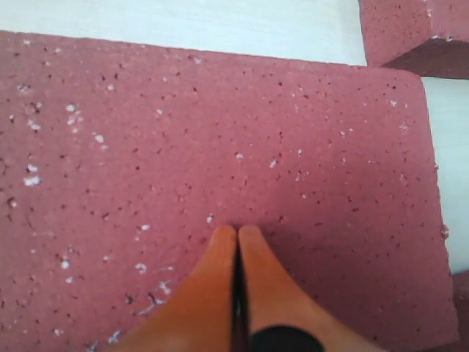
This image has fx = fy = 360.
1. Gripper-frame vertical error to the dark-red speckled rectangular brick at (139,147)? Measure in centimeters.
Go 3.5 cm up.
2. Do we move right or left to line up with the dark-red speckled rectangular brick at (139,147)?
Left for the dark-red speckled rectangular brick at (139,147).
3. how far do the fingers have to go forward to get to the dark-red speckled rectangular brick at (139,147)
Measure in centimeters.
Something like 0.9 cm.
